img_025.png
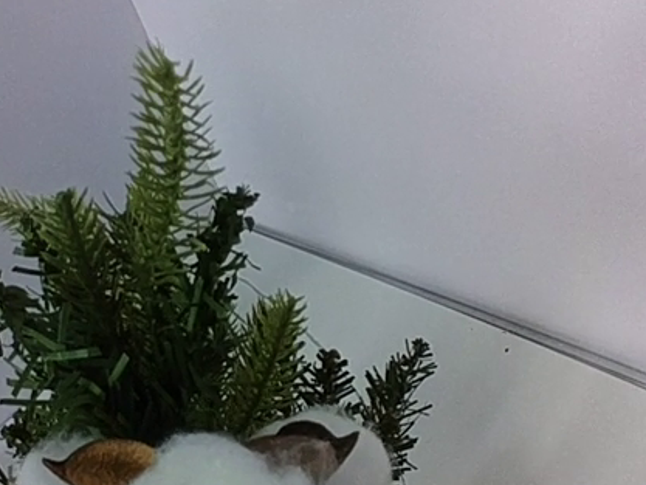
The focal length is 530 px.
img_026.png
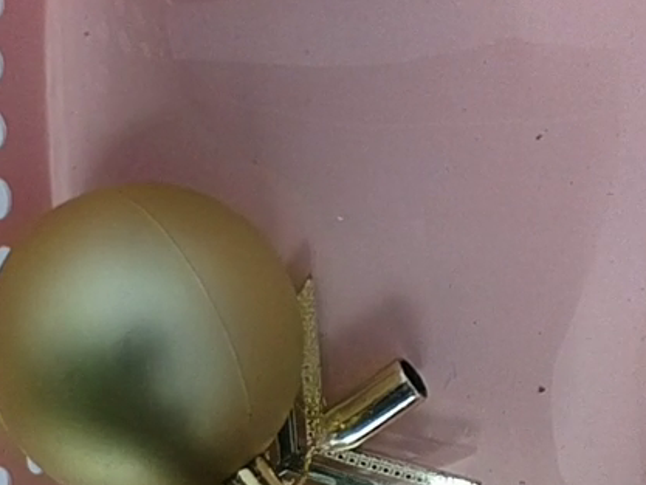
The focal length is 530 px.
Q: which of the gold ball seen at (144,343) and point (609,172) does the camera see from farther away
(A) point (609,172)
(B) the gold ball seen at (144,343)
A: A
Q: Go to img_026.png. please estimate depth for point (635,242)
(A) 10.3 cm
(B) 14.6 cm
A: A
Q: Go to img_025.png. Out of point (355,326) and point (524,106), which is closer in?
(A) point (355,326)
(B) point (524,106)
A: B
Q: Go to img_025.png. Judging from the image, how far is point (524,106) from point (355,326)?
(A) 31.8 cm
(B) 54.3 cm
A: A
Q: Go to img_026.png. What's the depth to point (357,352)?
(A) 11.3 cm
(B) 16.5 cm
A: A
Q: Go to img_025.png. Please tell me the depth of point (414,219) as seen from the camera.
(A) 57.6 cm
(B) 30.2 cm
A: A
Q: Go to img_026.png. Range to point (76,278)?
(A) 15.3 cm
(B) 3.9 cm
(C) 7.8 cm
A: C
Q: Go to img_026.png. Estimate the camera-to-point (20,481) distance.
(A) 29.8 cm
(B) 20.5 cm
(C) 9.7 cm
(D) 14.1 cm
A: C
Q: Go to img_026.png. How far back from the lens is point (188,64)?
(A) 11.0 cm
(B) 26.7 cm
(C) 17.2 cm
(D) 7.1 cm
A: A
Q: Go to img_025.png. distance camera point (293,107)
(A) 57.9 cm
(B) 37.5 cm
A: A
